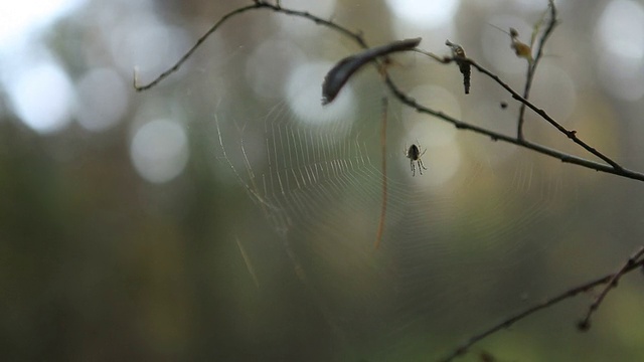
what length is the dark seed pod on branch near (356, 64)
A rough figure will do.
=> About 4 cm.
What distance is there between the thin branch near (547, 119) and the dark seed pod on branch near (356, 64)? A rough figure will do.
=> Just about 9 cm.
